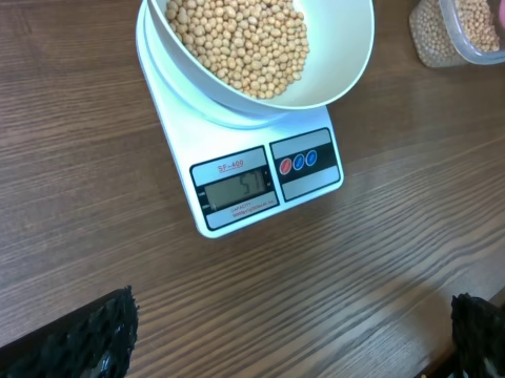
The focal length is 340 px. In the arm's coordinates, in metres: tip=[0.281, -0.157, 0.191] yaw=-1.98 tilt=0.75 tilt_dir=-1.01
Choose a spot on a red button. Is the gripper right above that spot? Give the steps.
Red button: at (286, 163)
Spot straight below the gripper: (183, 261)
Error right in the image: about 0.081 m
Error up in the image: about 0.086 m
Image right, in the arm's axes = (cos(yaw), sin(yaw)) = (cos(-1.98), sin(-1.98)) = (-0.398, -0.917)
Image up, in the arm's axes = (-sin(yaw), cos(yaw)) = (0.917, -0.398)
Move = error right * image right + error up * image up = 0.081 * (-0.398, -0.917) + 0.086 * (0.917, -0.398) = (0.047, -0.109) m
Goal = tip + move = (0.281, -0.157) + (0.047, -0.109) = (0.328, -0.266) m
Length of the move = sqrt(0.047^2 + (-0.109)^2) = 0.119 m
Lined up (within 0.02 m)? 0.119 >= 0.02, so no
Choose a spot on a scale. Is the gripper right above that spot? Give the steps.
Scale: at (258, 163)
Spot straight below the gripper: (183, 261)
Error right in the image: about 0.054 m
Error up in the image: about 0.083 m
Image right, in the arm's axes = (cos(yaw), sin(yaw)) = (cos(-1.98), sin(-1.98)) = (-0.398, -0.917)
Image up, in the arm's axes = (-sin(yaw), cos(yaw)) = (0.917, -0.398)
Move = error right * image right + error up * image up = 0.054 * (-0.398, -0.917) + 0.083 * (0.917, -0.398) = (0.055, -0.083) m
Goal = tip + move = (0.281, -0.157) + (0.055, -0.083) = (0.336, -0.240) m
Length of the move = sqrt(0.055^2 + (-0.083)^2) = 0.100 m
Lined up (within 0.02 m)? 0.100 >= 0.02, so no
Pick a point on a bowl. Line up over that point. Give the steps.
Bowl: at (338, 19)
Spot straight below the gripper: (183, 261)
Error right in the image: about 0.101 m
Error up in the image: about 0.201 m
Image right, in the arm's axes = (cos(yaw), sin(yaw)) = (cos(-1.98), sin(-1.98)) = (-0.398, -0.917)
Image up, in the arm's axes = (-sin(yaw), cos(yaw)) = (0.917, -0.398)
Move = error right * image right + error up * image up = 0.101 * (-0.398, -0.917) + 0.201 * (0.917, -0.398) = (0.144, -0.173) m
Goal = tip + move = (0.281, -0.157) + (0.144, -0.173) = (0.425, -0.330) m
Length of the move = sqrt(0.144^2 + (-0.173)^2) = 0.225 m
Already lined up (within 0.02 m)? 0.225 >= 0.02, so no
